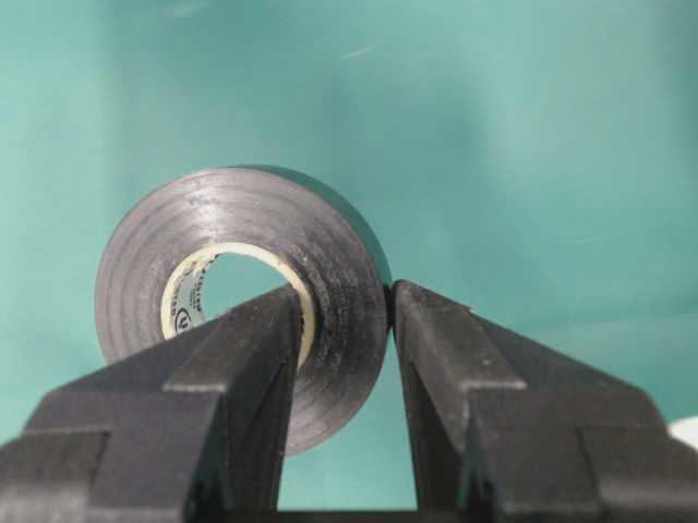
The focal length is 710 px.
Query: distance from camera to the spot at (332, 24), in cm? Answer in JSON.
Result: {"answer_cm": 26.4}
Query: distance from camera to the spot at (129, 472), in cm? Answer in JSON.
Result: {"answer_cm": 7.7}
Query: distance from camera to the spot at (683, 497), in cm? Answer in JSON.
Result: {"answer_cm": 7.2}
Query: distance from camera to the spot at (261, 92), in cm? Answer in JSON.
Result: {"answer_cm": 25.8}
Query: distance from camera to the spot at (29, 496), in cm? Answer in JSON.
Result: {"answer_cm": 7.6}
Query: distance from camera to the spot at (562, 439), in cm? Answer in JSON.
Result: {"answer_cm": 7.8}
